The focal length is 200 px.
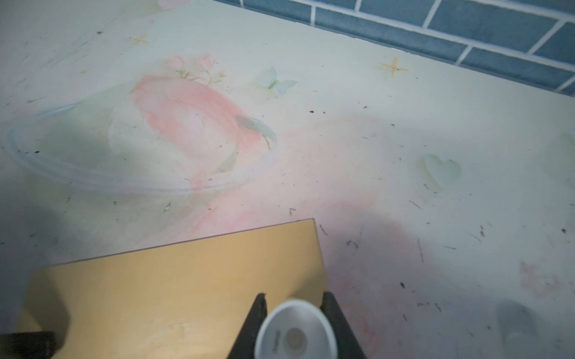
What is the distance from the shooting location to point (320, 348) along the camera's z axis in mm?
74

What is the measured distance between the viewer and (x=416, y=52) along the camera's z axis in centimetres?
28.6

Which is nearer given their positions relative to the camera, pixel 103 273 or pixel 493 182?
pixel 103 273

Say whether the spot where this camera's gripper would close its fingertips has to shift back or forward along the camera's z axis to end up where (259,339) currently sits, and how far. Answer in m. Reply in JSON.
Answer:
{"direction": "back", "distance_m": 0.025}

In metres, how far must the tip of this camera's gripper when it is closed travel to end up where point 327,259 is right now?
0.073

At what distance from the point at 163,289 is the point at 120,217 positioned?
0.239ft

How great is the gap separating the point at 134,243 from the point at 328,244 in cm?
15.9

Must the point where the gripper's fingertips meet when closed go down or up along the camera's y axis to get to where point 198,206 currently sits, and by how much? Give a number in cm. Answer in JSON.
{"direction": "up", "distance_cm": 3.5}

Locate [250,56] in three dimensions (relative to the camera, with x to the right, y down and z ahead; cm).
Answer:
(-5.3, -15.6, 25.7)

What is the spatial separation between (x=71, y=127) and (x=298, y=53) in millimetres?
264

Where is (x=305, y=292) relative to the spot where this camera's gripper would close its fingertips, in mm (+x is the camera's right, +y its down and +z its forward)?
(10, 23, 57)

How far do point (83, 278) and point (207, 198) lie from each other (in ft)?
0.339

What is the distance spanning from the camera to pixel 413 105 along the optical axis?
22.7 centimetres

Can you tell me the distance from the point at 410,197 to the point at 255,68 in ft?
0.722

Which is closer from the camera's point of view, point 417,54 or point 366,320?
point 366,320

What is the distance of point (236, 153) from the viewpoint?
0.655 ft

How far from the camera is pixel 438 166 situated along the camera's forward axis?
0.196m

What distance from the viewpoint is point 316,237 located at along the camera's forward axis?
0.551 ft

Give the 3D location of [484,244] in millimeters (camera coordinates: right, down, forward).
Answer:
(159, 43, 167)

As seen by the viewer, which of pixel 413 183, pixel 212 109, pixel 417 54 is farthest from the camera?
pixel 417 54

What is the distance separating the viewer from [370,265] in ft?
0.524

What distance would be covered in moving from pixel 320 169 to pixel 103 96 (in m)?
0.256

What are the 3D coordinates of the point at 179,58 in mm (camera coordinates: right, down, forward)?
(-143, -154, 255)

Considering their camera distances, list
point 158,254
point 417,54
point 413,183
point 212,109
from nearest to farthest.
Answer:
point 158,254 → point 413,183 → point 212,109 → point 417,54

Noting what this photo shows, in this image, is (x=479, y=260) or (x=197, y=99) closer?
(x=479, y=260)

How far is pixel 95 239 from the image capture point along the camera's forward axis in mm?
166

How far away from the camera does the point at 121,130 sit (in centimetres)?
21.0
